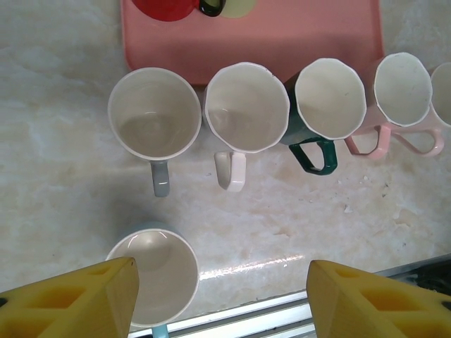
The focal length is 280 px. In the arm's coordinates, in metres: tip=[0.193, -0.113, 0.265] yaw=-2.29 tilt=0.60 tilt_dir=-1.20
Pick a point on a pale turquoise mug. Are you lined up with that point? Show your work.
Pale turquoise mug: at (163, 255)
Going straight down, the gripper lands at: (160, 213)
Offset right in the picture ≈ 0.005 m
Offset up in the picture ≈ -0.050 m
Picture right, in the arm's axes = (cos(yaw), sin(yaw)) = (cos(-2.29), sin(-2.29)) = (-0.659, -0.752)
Picture up, in the arm's axes = (-sin(yaw), cos(yaw)) = (0.752, -0.659)
Move = offset right · picture right + offset up · picture up = 0.005 · (-0.659, -0.752) + (-0.050) · (0.752, -0.659) = (-0.041, 0.029) m
New position = tip + move = (0.193, -0.113) + (-0.041, 0.029) = (0.152, -0.084) m
Length of the move = √((-0.041)² + 0.029²) = 0.050 m
Lined up (within 0.02 m)? 0.050 ≥ 0.02, so no
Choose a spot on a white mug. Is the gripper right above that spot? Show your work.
White mug: at (246, 105)
Going straight down, the gripper lands at: (160, 213)
Offset right in the picture ≈ 0.092 m
Offset up in the picture ≈ 0.126 m
Picture right, in the arm's axes = (cos(yaw), sin(yaw)) = (cos(-2.29), sin(-2.29)) = (-0.659, -0.752)
Picture up, in the arm's axes = (-sin(yaw), cos(yaw)) = (0.752, -0.659)
Move = offset right · picture right + offset up · picture up = 0.092 · (-0.659, -0.752) + 0.126 · (0.752, -0.659) = (0.034, -0.152) m
New position = tip + move = (0.193, -0.113) + (0.034, -0.152) = (0.227, -0.265) m
Length of the move = √(0.034² + (-0.152)²) = 0.156 m
Lined up (within 0.02 m)? 0.156 ≥ 0.02, so no
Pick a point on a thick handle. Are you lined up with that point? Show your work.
Thick handle: at (230, 163)
Going straight down, the gripper lands at: (160, 213)
Offset right in the picture ≈ 0.056 m
Offset up in the picture ≈ 0.053 m
Picture right, in the arm's axes = (cos(yaw), sin(yaw)) = (cos(-2.29), sin(-2.29)) = (-0.659, -0.752)
Picture up, in the arm's axes = (-sin(yaw), cos(yaw)) = (0.752, -0.659)
Move = offset right · picture right + offset up · picture up = 0.056 · (-0.659, -0.752) + 0.053 · (0.752, -0.659) = (0.003, -0.077) m
New position = tip + move = (0.193, -0.113) + (0.003, -0.077) = (0.196, -0.190) m
Length of the move = √(0.003² + (-0.077)²) = 0.077 m
Lined up (within 0.02 m)? 0.077 ≥ 0.02, so no
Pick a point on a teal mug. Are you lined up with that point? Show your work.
Teal mug: at (328, 105)
Going straight down, the gripper lands at: (160, 213)
Offset right in the picture ≈ 0.178 m
Offset up in the picture ≈ 0.125 m
Picture right, in the arm's axes = (cos(yaw), sin(yaw)) = (cos(-2.29), sin(-2.29)) = (-0.659, -0.752)
Picture up, in the arm's axes = (-sin(yaw), cos(yaw)) = (0.752, -0.659)
Move = offset right · picture right + offset up · picture up = 0.178 · (-0.659, -0.752) + 0.125 · (0.752, -0.659) = (-0.023, -0.216) m
New position = tip + move = (0.193, -0.113) + (-0.023, -0.216) = (0.170, -0.329) m
Length of the move = √((-0.023)² + (-0.216)²) = 0.217 m
Lined up (within 0.02 m)? 0.217 ≥ 0.02, so no
